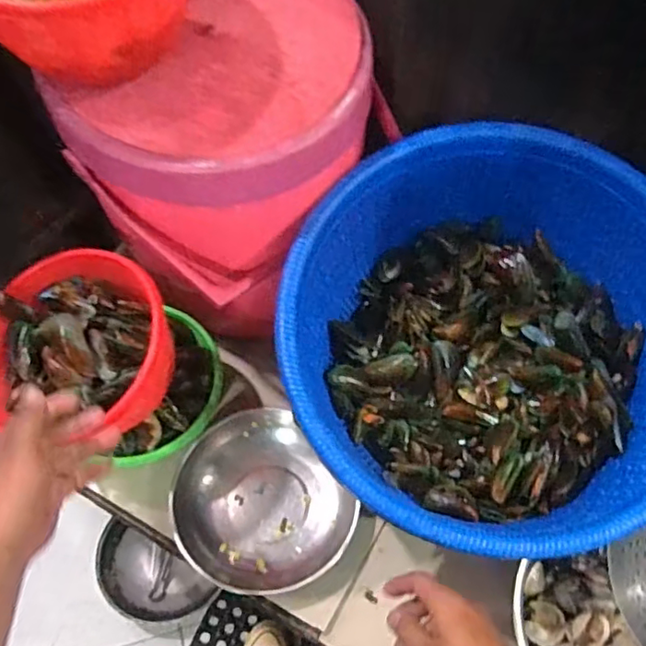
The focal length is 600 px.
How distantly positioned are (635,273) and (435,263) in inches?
10.10

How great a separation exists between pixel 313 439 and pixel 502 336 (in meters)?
0.34

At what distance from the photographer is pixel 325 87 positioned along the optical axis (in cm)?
62.5

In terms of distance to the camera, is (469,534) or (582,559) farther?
(582,559)

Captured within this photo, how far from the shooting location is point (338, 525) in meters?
0.79

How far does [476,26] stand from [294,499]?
2.131 feet

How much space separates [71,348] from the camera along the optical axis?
2.250 feet

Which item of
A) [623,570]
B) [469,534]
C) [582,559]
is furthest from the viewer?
[582,559]

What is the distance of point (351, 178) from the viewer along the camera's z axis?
0.69 meters

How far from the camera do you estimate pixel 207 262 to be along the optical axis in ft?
2.34

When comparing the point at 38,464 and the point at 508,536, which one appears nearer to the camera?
the point at 38,464

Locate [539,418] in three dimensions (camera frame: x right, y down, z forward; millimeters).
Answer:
(283, 125, 748)

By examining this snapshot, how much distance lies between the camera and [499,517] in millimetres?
666

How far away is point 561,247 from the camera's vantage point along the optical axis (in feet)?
2.65

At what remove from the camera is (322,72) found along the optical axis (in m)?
0.63

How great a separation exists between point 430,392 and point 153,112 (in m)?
0.45

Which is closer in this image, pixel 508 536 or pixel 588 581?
pixel 508 536

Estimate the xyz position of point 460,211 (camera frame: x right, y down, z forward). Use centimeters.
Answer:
(18.6, -14.7, 80.6)

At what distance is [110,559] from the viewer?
136.5 centimetres

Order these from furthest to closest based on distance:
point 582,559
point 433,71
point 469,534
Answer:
point 433,71
point 582,559
point 469,534

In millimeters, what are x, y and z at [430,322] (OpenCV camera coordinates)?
(147, 0, 799)

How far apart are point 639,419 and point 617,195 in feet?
0.91

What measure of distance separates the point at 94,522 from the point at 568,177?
3.989 ft
